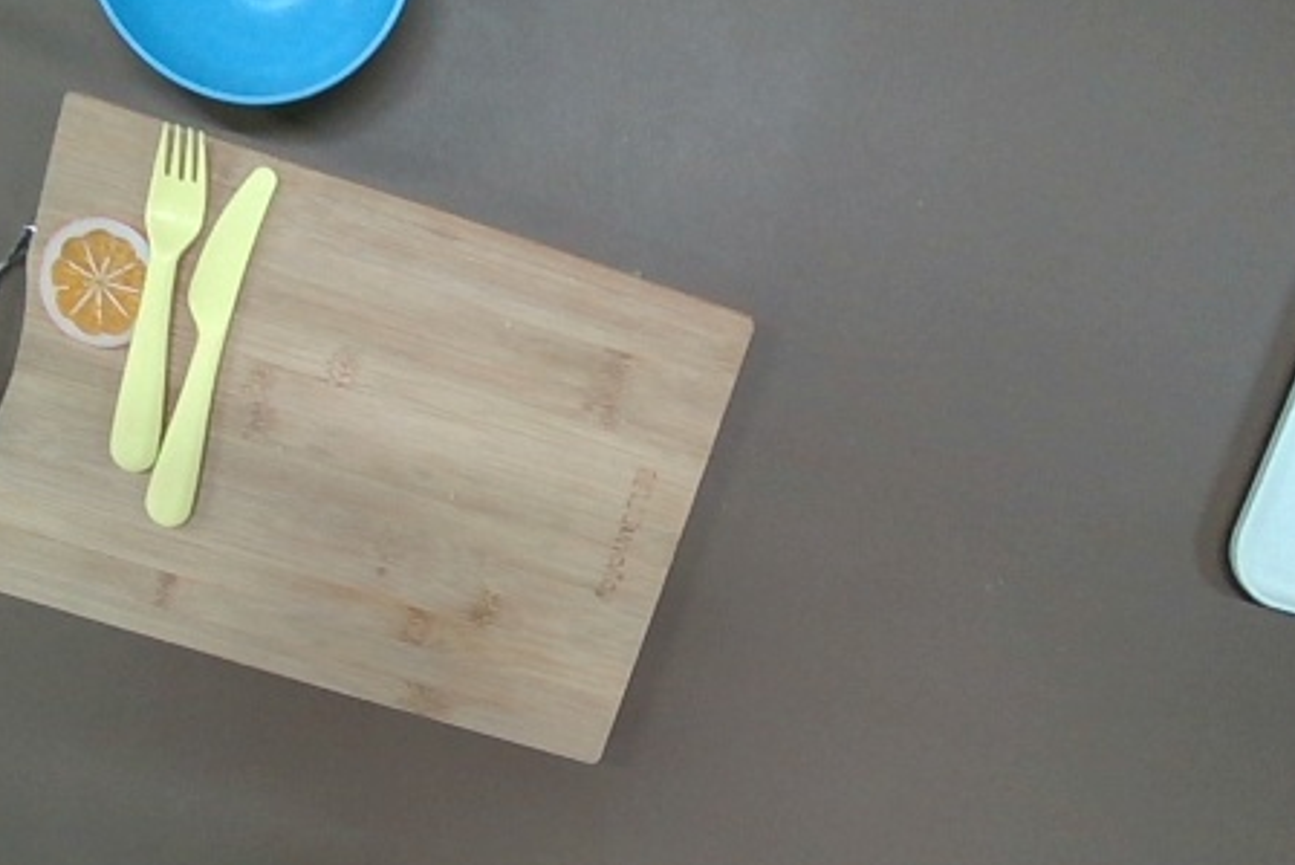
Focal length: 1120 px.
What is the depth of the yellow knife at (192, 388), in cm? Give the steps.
Physical size ≈ 16.6 cm
Endpoints: (159, 521), (248, 173)
Size in the image = √((248 - 159)² + (521 - 173)²) = 359 px
Depth = focal length · physical size / size in the image = 1120 · 16.6 / 359 = 51.8 cm
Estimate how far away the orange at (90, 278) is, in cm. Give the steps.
Physical size ≈ 5.6 cm
Endpoints: (79, 339), (103, 217)
Size in the image = √((103 - 79)² + (339 - 217)²) = 124 px
Depth = focal length · physical size / size in the image = 1120 · 5.6 / 124 = 50.6 cm
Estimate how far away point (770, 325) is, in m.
0.537
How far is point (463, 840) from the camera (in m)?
0.584
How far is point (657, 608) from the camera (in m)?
0.563
